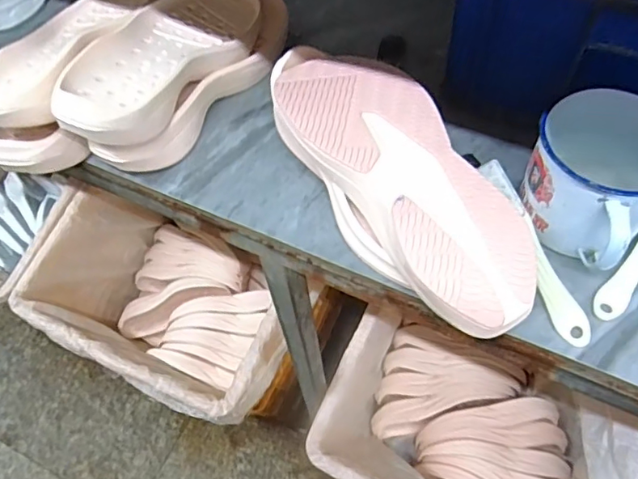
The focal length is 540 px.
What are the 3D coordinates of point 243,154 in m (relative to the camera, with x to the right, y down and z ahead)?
(-0.072, -0.081, 0.522)

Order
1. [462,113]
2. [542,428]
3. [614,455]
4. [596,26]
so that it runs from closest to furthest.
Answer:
[596,26]
[462,113]
[614,455]
[542,428]

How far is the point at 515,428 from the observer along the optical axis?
1.02m

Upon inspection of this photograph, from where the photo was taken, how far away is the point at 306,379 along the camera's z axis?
2.494 feet

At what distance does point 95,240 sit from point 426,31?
31.11 inches

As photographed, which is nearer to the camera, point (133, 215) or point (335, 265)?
point (335, 265)

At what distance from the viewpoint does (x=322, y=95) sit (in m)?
0.45

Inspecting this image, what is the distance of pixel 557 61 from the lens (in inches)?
17.08

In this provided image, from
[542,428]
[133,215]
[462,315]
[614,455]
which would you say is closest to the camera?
[462,315]

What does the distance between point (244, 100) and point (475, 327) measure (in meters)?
0.34

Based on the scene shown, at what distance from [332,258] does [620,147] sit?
25.1cm

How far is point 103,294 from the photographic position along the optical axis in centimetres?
117.4

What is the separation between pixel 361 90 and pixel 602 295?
25.2 cm

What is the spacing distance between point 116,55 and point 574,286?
0.44 m

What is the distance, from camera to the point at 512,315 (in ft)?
1.19

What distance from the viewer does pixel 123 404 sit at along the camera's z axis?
1.40m

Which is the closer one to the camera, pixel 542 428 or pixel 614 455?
pixel 614 455

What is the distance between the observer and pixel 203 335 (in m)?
1.11

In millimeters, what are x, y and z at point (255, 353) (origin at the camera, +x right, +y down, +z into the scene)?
(-101, 181, 867)

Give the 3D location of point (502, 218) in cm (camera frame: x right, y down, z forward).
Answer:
(13.0, -1.5, 37.8)

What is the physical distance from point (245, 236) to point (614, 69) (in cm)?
33.3

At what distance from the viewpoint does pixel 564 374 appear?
40.8 centimetres

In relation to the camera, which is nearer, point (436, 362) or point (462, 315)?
point (462, 315)
